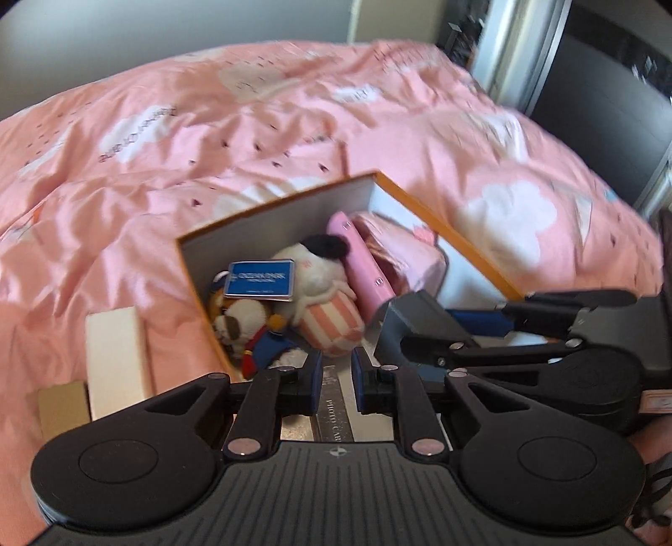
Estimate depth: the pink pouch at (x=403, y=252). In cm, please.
About 28.1 centimeters.
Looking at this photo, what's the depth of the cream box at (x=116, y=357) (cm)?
About 22.1 centimeters.
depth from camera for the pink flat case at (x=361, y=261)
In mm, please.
About 281 millimeters.
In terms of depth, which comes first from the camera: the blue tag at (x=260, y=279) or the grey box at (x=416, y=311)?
The grey box.
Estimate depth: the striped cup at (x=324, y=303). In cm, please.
About 26.9 centimeters.
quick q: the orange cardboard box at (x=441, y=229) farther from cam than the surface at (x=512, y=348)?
Yes.
